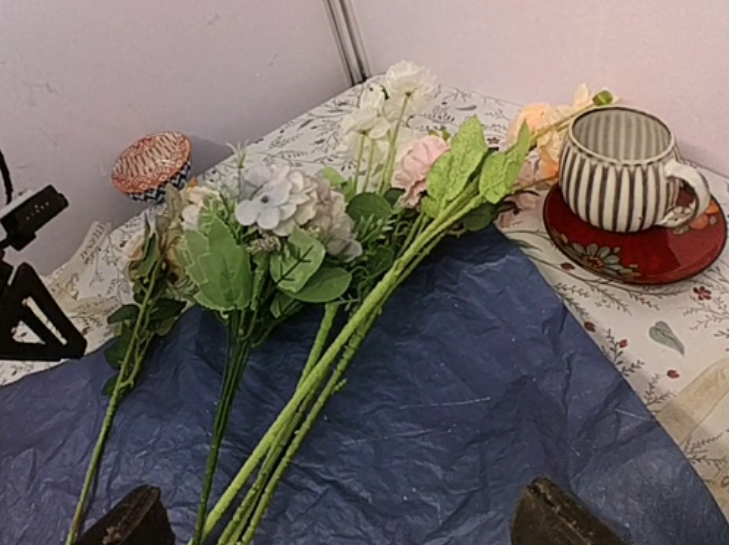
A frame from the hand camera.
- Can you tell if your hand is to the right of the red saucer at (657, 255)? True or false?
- False
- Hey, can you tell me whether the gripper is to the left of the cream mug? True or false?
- True
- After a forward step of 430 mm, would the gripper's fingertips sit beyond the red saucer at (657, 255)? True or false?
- True
